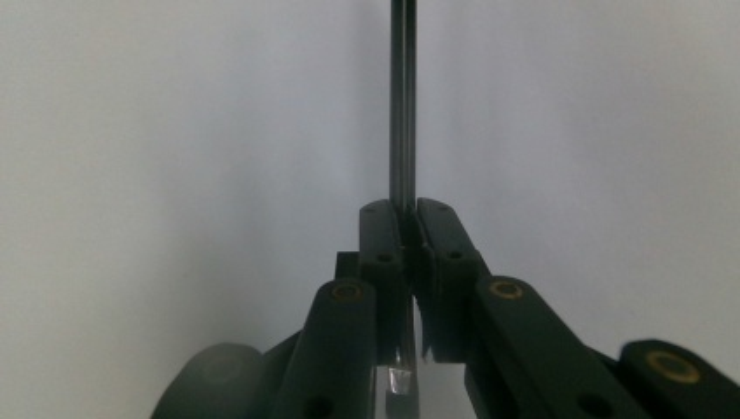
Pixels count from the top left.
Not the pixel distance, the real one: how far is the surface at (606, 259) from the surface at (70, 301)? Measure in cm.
~21.1cm
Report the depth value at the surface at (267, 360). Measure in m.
~0.060m
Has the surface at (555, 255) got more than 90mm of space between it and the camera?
yep
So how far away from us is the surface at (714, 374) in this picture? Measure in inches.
~2.1in
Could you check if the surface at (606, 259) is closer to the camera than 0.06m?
nope
